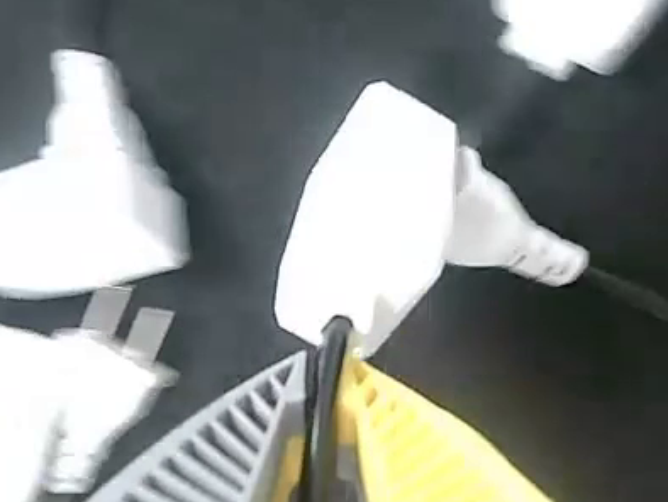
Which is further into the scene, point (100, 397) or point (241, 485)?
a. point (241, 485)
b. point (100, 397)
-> b
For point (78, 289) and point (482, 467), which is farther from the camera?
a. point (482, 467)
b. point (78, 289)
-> b
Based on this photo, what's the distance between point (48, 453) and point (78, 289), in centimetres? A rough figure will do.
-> 4 centimeters.
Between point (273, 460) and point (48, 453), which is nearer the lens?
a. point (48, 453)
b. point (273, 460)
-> b
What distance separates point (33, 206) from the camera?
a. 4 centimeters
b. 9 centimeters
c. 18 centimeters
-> c
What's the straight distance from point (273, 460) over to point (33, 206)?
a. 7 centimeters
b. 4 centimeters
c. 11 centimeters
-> c
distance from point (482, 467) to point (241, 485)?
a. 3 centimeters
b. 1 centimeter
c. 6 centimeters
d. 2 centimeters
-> a
